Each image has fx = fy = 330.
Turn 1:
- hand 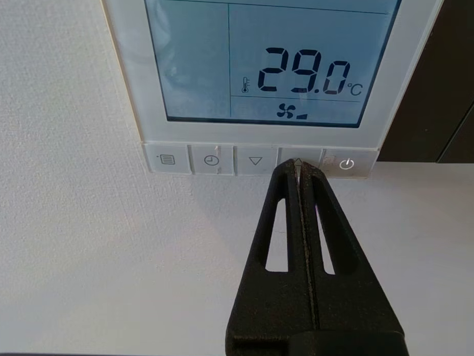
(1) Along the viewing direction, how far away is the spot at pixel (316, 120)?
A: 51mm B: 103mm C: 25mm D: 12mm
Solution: B
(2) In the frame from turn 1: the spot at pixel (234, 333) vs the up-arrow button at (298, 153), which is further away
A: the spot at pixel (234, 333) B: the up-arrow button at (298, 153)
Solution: B
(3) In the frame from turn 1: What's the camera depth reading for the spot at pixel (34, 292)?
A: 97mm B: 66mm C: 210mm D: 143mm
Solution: C
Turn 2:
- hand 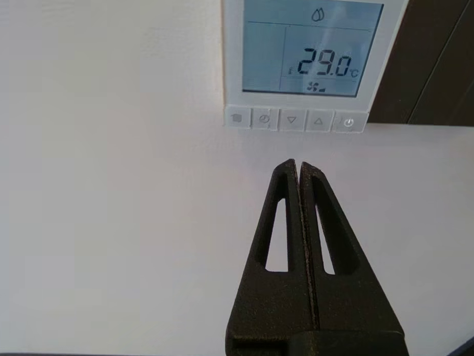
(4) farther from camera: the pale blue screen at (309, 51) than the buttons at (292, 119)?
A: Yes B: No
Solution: B
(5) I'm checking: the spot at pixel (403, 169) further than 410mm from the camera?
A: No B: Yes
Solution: A
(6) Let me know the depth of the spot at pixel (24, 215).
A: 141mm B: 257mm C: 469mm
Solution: B
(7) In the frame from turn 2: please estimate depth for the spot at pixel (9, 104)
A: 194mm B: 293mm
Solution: A
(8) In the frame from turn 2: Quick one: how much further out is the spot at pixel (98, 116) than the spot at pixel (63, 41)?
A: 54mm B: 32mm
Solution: B
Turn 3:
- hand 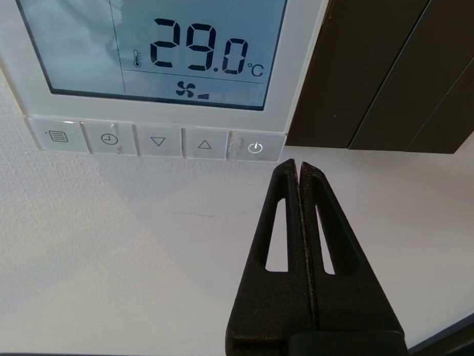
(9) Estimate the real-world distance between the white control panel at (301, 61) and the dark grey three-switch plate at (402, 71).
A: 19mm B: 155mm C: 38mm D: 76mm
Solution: C
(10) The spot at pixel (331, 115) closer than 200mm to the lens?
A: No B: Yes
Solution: B
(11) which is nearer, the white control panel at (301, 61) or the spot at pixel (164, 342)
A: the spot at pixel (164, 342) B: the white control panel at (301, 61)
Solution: B
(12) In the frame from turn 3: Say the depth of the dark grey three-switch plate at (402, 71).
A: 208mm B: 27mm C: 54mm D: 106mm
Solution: D
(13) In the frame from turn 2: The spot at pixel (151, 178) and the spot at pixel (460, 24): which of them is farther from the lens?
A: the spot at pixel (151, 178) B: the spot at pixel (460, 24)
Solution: A
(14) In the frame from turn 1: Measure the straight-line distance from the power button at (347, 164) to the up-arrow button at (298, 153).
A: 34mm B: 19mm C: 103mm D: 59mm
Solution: B
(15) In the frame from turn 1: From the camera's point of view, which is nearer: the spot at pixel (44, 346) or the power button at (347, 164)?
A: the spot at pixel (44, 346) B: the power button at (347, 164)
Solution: B
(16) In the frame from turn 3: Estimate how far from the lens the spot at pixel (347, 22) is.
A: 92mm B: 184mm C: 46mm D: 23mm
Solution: A
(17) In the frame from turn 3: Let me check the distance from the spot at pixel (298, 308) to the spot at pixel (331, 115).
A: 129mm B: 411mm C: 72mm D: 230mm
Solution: C
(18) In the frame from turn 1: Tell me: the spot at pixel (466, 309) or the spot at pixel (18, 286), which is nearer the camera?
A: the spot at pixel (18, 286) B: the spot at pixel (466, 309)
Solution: A
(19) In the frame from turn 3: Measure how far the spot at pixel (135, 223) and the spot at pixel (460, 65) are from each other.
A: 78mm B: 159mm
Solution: B
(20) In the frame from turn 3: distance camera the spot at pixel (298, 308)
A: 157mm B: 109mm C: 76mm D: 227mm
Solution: C
